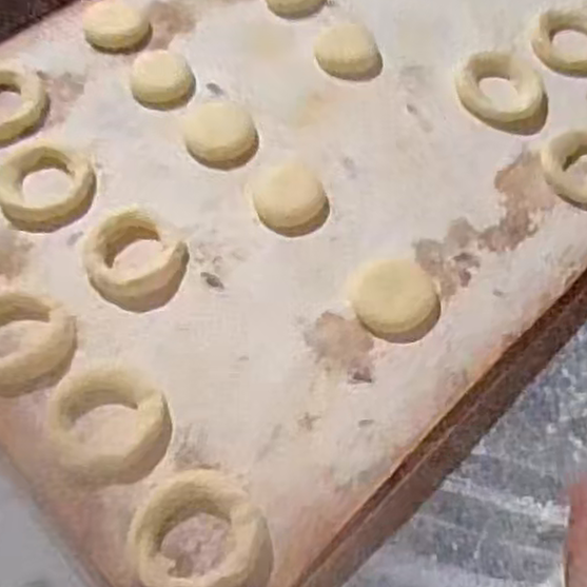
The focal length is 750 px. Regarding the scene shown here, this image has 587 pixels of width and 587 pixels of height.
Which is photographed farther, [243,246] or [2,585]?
[2,585]

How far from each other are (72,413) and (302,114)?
0.257 m

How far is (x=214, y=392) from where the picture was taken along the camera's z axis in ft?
1.451

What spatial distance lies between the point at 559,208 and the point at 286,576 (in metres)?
0.287

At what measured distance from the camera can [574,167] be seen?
505mm

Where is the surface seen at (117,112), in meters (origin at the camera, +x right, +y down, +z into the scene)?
(-0.125, -0.129, 0.537)

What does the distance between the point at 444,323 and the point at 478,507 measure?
107 mm

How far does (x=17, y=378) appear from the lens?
44.0 centimetres

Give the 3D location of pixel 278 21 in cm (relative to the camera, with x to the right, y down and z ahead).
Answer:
(-1.2, -21.3, 58.0)

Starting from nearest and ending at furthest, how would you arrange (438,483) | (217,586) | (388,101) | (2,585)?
1. (217,586)
2. (438,483)
3. (388,101)
4. (2,585)

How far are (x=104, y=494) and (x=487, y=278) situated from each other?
255mm

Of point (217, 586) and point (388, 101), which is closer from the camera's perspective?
point (217, 586)

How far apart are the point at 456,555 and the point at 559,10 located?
41.2cm

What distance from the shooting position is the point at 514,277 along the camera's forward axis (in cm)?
46.4

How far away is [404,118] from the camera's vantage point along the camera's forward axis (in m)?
0.532

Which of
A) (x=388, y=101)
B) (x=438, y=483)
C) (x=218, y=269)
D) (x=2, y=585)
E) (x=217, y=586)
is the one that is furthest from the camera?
(x=2, y=585)

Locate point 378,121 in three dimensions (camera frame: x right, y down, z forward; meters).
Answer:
(0.061, -0.123, 0.532)

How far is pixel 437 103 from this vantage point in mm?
538

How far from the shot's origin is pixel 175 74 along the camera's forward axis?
1.784 ft

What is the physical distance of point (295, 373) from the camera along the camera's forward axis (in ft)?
1.458

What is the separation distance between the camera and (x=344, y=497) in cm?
40.8

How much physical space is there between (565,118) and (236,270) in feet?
0.866

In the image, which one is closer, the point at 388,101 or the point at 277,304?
the point at 277,304
